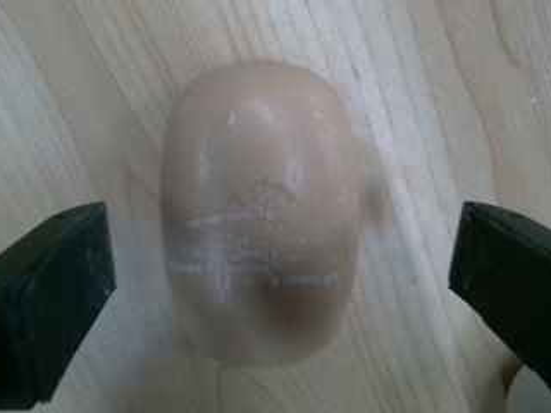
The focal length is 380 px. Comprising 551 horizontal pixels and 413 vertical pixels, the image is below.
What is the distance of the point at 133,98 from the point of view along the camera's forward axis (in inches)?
4.60

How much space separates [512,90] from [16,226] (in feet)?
0.558

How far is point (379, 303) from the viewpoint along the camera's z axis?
0.134 metres

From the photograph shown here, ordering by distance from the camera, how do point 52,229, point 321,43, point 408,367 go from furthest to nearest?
1. point 408,367
2. point 321,43
3. point 52,229

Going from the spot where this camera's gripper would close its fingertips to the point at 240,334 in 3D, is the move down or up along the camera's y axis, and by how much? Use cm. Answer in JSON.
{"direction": "down", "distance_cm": 2.6}

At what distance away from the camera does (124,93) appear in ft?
0.382

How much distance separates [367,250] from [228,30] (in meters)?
0.085

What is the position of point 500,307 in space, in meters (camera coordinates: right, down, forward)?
(0.048, 0.022, 0.082)

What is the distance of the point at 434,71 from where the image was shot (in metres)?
0.121

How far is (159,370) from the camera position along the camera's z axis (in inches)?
5.30

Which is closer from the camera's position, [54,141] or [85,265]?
[85,265]

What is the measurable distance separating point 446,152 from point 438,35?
0.037 metres

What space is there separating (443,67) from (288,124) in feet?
0.223

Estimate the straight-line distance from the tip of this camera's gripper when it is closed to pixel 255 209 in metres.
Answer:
0.031

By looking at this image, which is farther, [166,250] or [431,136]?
[431,136]

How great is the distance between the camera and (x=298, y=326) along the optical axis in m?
0.093

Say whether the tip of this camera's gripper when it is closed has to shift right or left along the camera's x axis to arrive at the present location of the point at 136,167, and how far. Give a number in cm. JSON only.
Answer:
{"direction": "left", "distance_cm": 5.0}

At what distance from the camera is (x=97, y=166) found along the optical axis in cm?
12.0

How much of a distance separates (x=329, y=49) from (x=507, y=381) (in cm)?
13.7

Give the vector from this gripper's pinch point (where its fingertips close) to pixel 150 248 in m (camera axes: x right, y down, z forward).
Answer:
(-0.047, 0.008, 0.014)

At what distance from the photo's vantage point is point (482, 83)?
0.122 meters

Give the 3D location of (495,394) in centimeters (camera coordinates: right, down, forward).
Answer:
(8.3, 7.1, 14.3)

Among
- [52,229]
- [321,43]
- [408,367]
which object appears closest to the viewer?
[52,229]

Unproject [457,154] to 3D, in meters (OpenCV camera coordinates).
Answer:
(0.060, -0.017, 0.126)

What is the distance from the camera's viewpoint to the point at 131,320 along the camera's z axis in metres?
0.131

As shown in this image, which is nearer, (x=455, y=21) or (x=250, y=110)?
(x=250, y=110)
